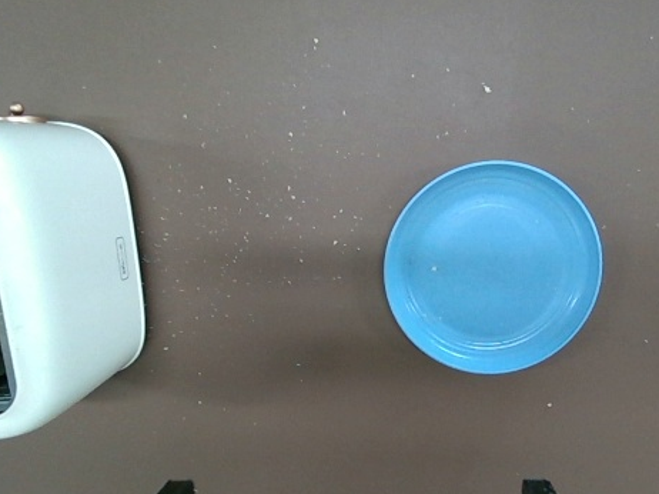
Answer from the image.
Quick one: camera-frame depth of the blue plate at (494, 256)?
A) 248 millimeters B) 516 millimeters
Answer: B
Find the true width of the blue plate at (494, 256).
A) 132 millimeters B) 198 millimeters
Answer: B
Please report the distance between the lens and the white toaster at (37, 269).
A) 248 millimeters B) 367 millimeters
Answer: B
